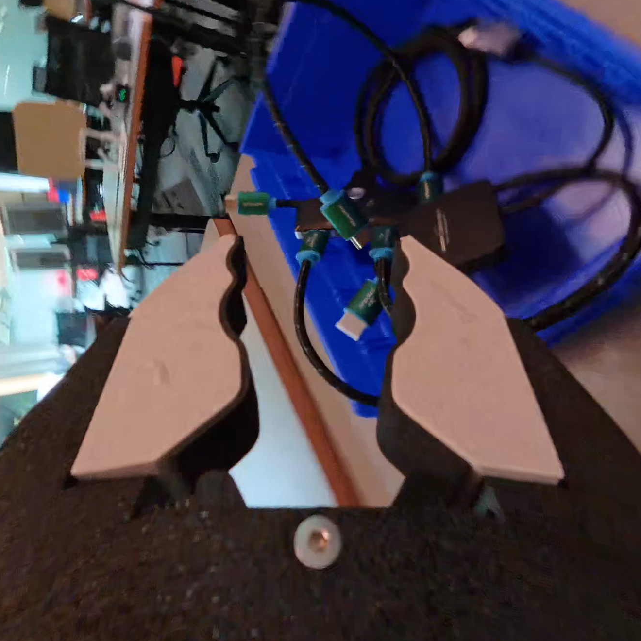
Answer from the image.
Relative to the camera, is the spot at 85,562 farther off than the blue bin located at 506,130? No.
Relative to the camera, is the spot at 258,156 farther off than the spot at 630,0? Yes.
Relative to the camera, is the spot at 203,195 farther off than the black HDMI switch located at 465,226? Yes.
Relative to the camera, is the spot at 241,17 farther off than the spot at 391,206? Yes.
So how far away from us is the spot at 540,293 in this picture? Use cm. 24.7 centimetres.
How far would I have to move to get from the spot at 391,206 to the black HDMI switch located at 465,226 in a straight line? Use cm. 7.4 centimetres.
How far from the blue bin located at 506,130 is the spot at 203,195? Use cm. 304.7 centimetres.
